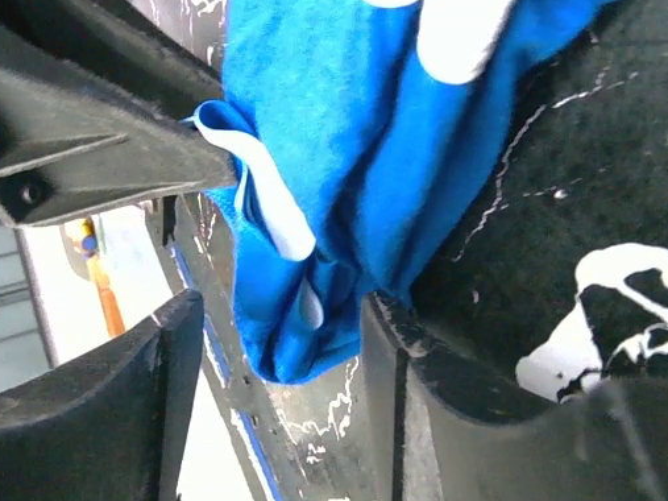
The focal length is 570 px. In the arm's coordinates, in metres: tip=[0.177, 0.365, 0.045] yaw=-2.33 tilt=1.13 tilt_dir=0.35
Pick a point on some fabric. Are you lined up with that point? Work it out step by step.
Fabric: at (380, 56)
Going straight down, the gripper lands at: (279, 301)
Gap right in the image ≈ 0.029 m
Gap up in the image ≈ 0.066 m
Image right, in the arm's axes = (cos(yaw), sin(yaw)) = (cos(-2.33), sin(-2.33)) = (-0.688, -0.725)
Image up, in the arm's axes = (-sin(yaw), cos(yaw)) = (0.725, -0.688)
Move = gap right × image right + gap up × image up = 0.029 × (-0.688, -0.725) + 0.066 × (0.725, -0.688) = (0.028, -0.066) m
Target = tip + move = (0.177, 0.365) + (0.028, -0.066) = (0.205, 0.299) m
Length of the move = √(0.028² + (-0.066)²) = 0.072 m
Lined up (within 0.02 m)? 0.072 ≥ 0.02, so no
